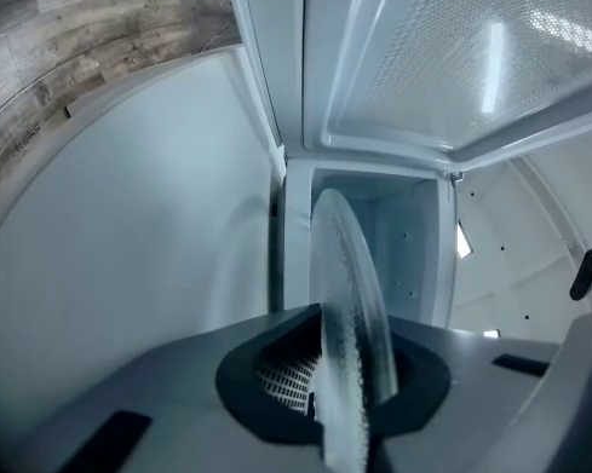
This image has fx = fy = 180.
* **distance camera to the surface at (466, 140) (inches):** 4.4
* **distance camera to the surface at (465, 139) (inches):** 4.4
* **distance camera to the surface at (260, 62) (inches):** 2.4
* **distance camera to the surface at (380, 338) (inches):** 2.6
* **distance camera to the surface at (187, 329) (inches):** 2.6
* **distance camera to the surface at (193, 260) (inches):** 2.8
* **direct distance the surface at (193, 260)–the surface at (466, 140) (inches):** 9.0
